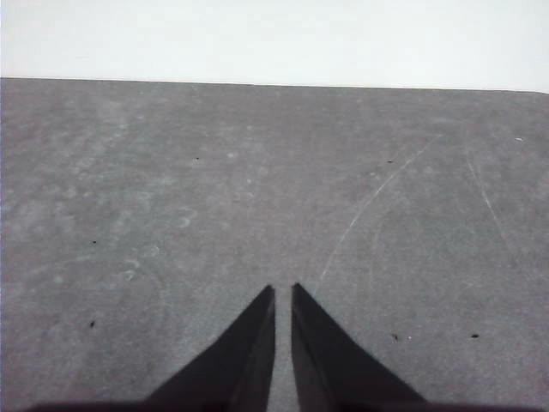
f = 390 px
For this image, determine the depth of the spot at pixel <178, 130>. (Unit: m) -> Close to 0.511 m.
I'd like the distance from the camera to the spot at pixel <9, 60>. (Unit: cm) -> The spot at pixel <9, 60> sits about 65.0 cm away.
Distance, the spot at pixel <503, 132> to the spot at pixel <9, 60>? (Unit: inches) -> Looks like 31.1 in.
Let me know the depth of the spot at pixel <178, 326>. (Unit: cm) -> Its depth is about 25.2 cm.
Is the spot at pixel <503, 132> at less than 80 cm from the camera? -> Yes
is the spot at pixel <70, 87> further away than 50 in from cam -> No
